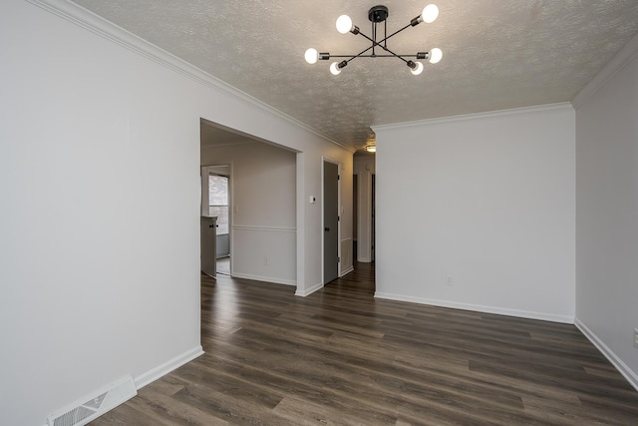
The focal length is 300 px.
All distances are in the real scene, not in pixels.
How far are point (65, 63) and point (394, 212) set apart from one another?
12.2 ft

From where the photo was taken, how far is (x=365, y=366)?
97.4 inches

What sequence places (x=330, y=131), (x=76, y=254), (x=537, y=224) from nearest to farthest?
(x=76, y=254)
(x=537, y=224)
(x=330, y=131)

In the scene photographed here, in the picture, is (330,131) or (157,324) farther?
(330,131)

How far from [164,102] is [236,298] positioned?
284cm

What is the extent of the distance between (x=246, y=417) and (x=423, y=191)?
3.30 meters

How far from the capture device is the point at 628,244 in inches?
90.7

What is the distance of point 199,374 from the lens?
92.4 inches

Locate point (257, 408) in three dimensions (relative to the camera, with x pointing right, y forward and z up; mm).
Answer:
(-404, 1959, -1287)

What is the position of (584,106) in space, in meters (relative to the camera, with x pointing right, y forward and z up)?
(2.76, 3.08, 1.11)

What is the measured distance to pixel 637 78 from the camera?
2.16m

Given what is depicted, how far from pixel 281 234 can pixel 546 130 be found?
3.89 m

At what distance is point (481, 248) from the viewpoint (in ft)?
12.4

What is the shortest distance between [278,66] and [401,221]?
2.68 metres

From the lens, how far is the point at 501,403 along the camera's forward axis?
79.0 inches

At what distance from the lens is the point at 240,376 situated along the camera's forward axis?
2.33 m

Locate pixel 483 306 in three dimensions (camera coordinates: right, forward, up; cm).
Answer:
(209, 377, -119)

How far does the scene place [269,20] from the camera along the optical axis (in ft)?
6.15

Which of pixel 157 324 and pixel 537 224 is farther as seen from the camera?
pixel 537 224

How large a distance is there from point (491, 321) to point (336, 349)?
196 centimetres

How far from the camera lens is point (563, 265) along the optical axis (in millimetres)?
3428

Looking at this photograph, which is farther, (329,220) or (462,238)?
(329,220)

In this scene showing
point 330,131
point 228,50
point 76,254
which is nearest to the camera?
point 76,254
